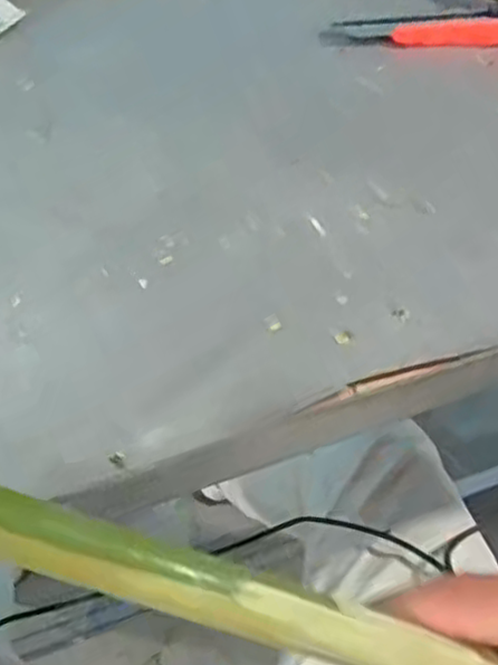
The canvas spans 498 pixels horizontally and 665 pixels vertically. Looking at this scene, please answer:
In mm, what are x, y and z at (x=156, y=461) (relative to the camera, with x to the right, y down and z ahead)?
(-35, 49, 286)

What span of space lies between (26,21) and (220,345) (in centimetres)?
33.2

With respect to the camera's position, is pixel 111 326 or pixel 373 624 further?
pixel 111 326

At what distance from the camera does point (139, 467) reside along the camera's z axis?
0.928 feet

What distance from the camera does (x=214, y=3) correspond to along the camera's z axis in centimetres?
54.7

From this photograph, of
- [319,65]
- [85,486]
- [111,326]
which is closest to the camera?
[85,486]

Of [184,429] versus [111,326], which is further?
[111,326]

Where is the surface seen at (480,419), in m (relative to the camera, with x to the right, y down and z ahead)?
(0.365, 0.138, 1.210)

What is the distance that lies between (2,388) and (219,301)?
102 millimetres

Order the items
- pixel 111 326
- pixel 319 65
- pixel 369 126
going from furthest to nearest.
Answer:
pixel 319 65 > pixel 369 126 > pixel 111 326

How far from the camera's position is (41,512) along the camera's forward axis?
19.0 centimetres

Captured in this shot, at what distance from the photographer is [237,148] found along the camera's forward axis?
0.418m

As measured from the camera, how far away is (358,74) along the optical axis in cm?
46.8

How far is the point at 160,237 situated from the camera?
0.373m

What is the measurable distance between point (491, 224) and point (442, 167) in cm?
4.8

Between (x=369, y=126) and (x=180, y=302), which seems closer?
(x=180, y=302)

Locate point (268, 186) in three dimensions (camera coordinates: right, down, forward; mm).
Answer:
(10, -75, 398)

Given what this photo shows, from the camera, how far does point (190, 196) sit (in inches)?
15.45

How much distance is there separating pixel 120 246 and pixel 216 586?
0.214 metres

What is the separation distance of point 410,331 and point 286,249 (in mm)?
75

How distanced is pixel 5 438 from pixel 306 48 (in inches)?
12.81

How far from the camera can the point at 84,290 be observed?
351mm

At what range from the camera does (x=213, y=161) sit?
410 millimetres
